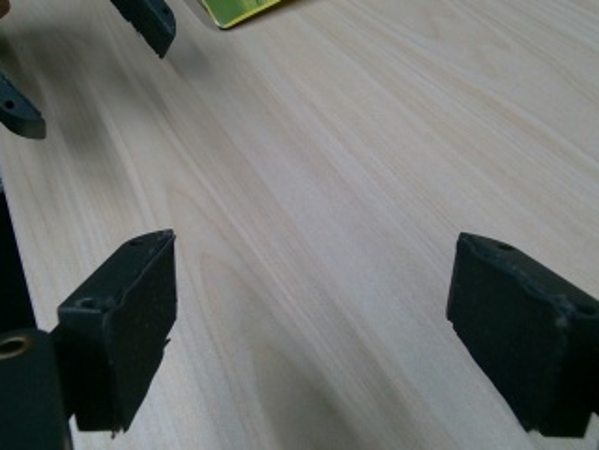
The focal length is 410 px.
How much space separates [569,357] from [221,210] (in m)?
0.134

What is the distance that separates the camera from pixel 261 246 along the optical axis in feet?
0.538

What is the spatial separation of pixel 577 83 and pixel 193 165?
189mm

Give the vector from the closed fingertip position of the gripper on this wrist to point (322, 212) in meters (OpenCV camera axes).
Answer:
(0.008, -0.012, 0.059)

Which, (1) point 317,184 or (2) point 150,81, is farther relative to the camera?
(2) point 150,81

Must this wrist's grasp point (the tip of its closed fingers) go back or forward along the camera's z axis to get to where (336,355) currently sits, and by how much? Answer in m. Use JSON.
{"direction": "forward", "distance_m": 0.027}

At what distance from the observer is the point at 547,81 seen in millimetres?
206

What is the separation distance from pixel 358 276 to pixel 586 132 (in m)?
0.125

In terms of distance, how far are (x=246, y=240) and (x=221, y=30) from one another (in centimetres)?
15.2

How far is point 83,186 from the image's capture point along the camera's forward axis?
18.5cm

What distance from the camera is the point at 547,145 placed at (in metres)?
0.185

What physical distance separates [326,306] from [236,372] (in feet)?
0.128

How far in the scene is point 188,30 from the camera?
24.9 cm

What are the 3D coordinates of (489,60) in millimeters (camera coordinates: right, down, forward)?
(98, -85, 217)

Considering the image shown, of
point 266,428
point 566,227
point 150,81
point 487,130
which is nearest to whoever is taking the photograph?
point 266,428

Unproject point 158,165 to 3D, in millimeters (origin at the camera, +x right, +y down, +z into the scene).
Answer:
(-68, -28, 190)

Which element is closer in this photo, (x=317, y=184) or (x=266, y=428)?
(x=266, y=428)

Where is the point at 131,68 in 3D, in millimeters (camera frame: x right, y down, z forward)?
(-99, -92, 232)

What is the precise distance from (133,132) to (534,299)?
191mm

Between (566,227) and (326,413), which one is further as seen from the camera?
(566,227)

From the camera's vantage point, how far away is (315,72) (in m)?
0.220

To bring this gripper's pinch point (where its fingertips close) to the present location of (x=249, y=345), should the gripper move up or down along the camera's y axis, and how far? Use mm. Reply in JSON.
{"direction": "down", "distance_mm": 36}

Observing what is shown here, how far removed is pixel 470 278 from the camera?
9.2 centimetres

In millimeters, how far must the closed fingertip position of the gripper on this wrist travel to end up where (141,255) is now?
46

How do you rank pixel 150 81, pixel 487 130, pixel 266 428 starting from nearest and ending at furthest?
pixel 266 428 → pixel 487 130 → pixel 150 81

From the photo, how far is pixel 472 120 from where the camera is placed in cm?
19.5

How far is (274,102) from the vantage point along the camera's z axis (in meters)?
0.209
